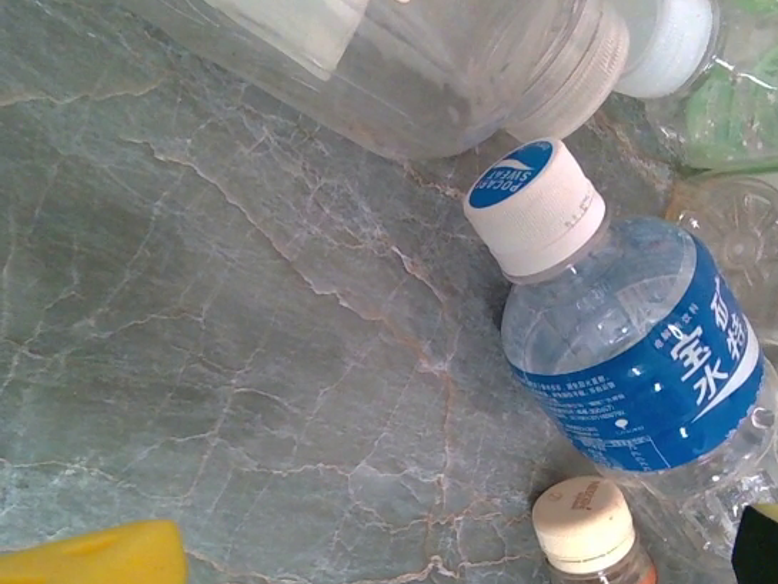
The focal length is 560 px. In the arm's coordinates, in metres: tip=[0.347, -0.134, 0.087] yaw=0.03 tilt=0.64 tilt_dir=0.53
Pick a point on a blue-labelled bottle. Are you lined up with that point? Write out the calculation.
Blue-labelled bottle: at (630, 339)
Going straight down, the gripper lands at: (313, 417)
Gap right in the image ≈ 0.058 m
Gap up in the image ≈ 0.024 m
Image right, in the arm's axes = (cos(yaw), sin(yaw)) = (cos(0.03), sin(0.03)) = (1.000, 0.030)
Image up, in the arm's axes = (-sin(yaw), cos(yaw)) = (-0.030, 1.000)
Move = gap right × image right + gap up × image up = 0.058 × (1.000, 0.030) + 0.024 × (-0.030, 1.000) = (0.057, 0.026) m
New position = tip + move = (0.347, -0.134) + (0.057, 0.026) = (0.404, -0.108) m
Distance to move = √(0.057² + 0.026²) = 0.063 m
Lined up (within 0.02 m)? 0.063 ≥ 0.02, so no
